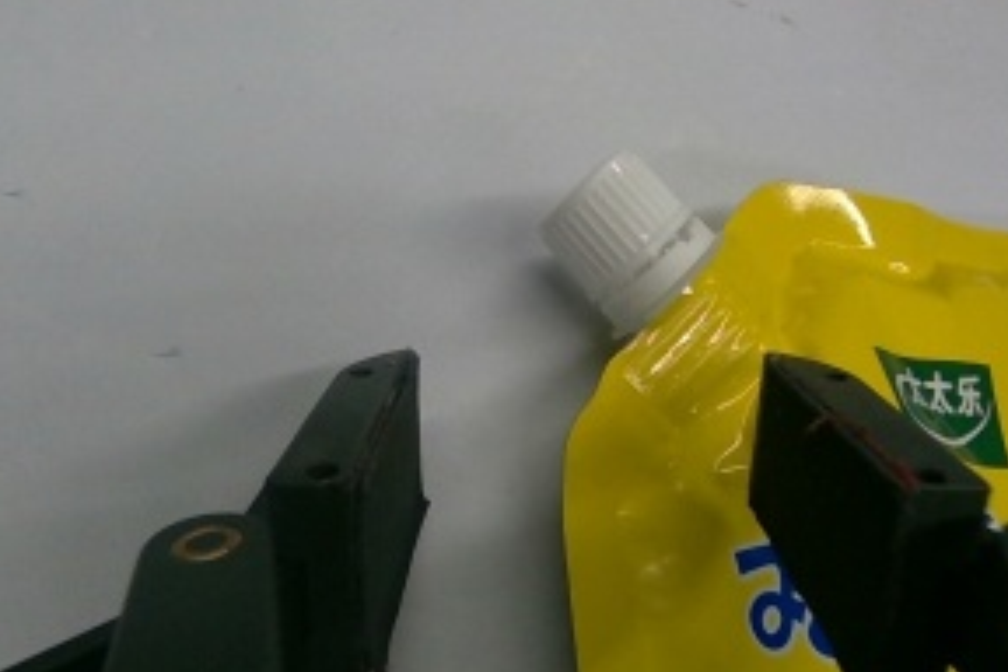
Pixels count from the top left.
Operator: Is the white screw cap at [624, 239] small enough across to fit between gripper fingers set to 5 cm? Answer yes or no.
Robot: yes
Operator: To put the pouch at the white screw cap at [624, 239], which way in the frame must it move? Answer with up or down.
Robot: up
